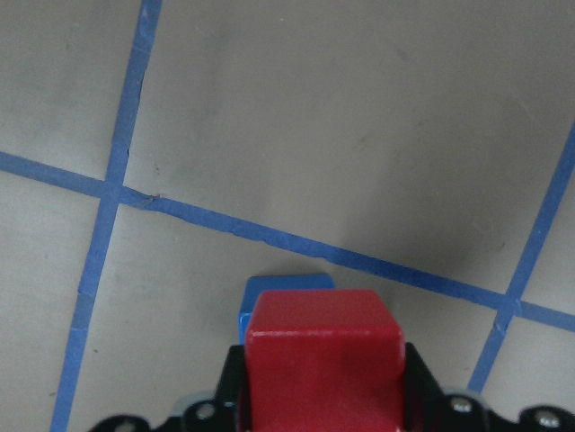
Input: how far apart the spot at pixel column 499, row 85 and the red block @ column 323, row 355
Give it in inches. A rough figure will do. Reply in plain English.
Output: Measured in 3D, the distance from the spot at pixel column 499, row 85 to the red block @ column 323, row 355 is 7 inches.
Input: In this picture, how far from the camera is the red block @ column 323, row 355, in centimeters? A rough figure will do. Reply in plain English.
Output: In this image, the depth of the red block @ column 323, row 355 is roughly 13 centimeters.
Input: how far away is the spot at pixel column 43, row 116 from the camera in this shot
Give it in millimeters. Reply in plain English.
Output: In this image, the depth of the spot at pixel column 43, row 116 is roughly 220 millimeters.
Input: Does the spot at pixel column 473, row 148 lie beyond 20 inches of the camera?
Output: no
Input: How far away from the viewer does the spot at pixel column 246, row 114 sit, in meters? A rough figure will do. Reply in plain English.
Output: Along the camera's viewing axis, the spot at pixel column 246, row 114 is 0.22 meters out.
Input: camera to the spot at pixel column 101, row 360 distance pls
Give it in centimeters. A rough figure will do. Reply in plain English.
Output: From the viewpoint of this photo, the spot at pixel column 101, row 360 is 25 centimeters away.
